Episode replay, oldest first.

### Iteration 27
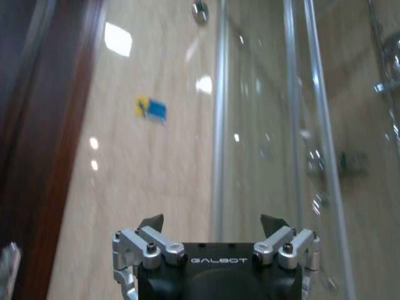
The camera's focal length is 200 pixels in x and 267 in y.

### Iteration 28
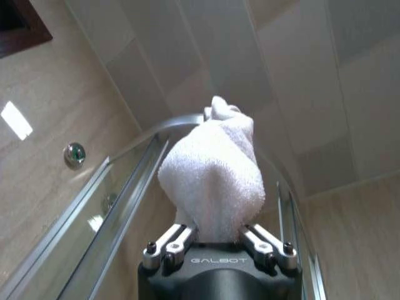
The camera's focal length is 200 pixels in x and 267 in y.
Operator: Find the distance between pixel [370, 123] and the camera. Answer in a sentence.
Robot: The estimated depth of pixel [370, 123] from the camera is 1.103 metres.
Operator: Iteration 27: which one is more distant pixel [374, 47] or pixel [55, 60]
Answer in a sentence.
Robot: Checking pixel [374, 47] against pixel [55, 60], the farther from the camera turns out to be pixel [374, 47].
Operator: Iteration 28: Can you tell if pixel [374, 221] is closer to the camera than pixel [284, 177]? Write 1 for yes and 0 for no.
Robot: 0
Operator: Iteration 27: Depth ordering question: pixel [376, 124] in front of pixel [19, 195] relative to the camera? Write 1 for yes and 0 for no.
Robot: 0
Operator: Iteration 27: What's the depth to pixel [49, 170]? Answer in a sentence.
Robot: Relative to the camera, pixel [49, 170] sits at a depth of 0.655 metres.
